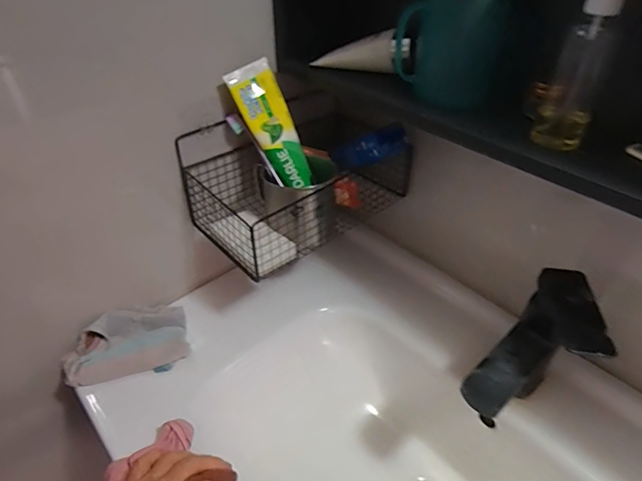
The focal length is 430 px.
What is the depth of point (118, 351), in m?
0.534
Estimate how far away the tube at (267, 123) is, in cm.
54.6
